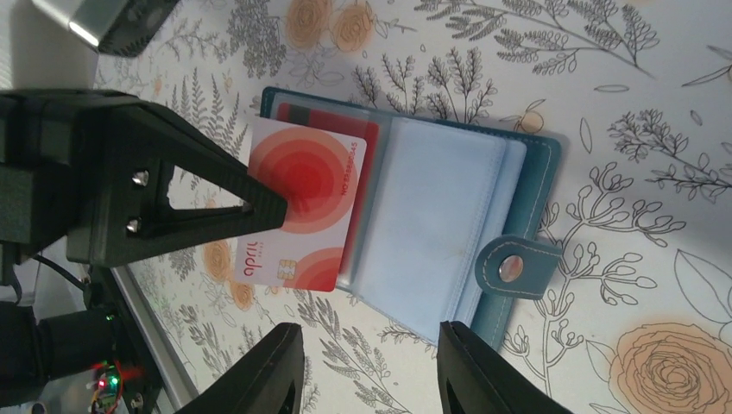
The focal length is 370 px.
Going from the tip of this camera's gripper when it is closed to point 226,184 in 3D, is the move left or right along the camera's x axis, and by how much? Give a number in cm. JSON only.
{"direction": "left", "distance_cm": 6.5}

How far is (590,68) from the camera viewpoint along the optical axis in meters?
0.143

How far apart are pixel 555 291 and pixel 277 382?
123 millimetres

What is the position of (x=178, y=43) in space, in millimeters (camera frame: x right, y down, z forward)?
(-175, -154, 339)

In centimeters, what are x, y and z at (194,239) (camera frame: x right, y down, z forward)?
(-7.9, 1.3, 16.8)

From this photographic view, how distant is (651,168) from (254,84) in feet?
0.801

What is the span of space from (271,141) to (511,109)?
0.358 feet

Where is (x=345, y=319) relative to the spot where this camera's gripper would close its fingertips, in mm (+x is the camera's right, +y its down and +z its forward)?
(-15, 31, 124)

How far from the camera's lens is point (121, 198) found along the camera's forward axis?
5.81 inches

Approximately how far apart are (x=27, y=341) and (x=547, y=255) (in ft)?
1.421

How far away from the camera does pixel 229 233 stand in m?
0.174

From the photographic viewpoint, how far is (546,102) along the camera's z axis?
15.2 cm

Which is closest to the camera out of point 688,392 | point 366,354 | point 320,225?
point 688,392

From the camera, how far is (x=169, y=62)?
1.144ft

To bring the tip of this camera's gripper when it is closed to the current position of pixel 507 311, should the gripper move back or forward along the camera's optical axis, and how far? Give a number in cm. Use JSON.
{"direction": "forward", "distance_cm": 6.4}

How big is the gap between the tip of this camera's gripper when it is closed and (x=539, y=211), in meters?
0.094

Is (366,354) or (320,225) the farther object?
(366,354)

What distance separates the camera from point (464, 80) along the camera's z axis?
0.174m

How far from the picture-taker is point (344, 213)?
19.1 cm

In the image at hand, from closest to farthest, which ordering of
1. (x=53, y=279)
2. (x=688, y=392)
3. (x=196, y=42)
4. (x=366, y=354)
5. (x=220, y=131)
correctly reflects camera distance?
(x=688, y=392)
(x=366, y=354)
(x=220, y=131)
(x=196, y=42)
(x=53, y=279)

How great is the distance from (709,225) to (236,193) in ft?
0.594

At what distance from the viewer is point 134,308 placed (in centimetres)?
39.4

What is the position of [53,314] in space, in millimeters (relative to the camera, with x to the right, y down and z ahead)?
(-492, 163, 576)

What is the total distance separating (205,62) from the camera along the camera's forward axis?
1.020 feet

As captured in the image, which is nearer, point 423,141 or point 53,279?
point 423,141

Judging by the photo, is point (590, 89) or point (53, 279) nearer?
point (590, 89)

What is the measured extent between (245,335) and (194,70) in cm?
22.9
